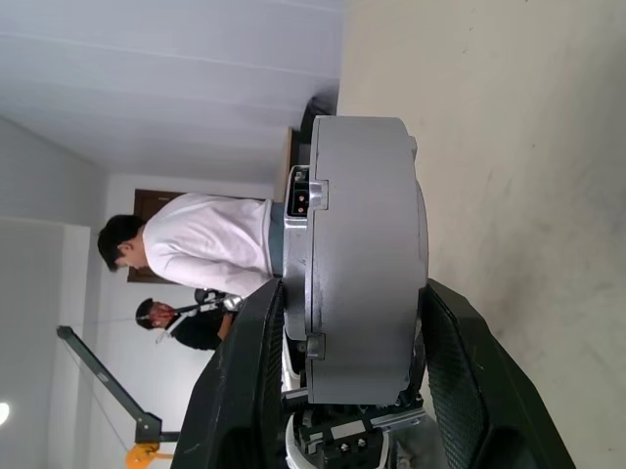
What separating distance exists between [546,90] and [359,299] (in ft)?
0.580

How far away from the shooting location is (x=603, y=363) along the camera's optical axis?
6.25 inches

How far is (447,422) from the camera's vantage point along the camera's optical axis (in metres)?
0.077

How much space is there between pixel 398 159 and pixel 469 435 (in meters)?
0.062

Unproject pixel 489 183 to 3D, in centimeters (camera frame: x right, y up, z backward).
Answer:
(11.1, 3.1, -23.5)

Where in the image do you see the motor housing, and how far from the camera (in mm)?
(361, 254), 86 mm

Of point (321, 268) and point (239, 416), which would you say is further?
point (321, 268)

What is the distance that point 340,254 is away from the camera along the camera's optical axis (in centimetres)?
8.6

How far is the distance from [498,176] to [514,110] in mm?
38

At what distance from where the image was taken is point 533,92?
0.202m

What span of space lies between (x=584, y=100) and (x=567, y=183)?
0.037m

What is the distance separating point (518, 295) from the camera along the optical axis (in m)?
0.206

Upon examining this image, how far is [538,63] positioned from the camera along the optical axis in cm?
19.9

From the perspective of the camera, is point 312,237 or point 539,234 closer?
point 312,237

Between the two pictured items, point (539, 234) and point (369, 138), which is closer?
point (369, 138)

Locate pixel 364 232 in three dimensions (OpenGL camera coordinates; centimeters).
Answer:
(1.3, 0.0, -8.7)

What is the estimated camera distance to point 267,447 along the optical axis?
6.5 cm

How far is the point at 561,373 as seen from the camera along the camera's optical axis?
17.8 cm
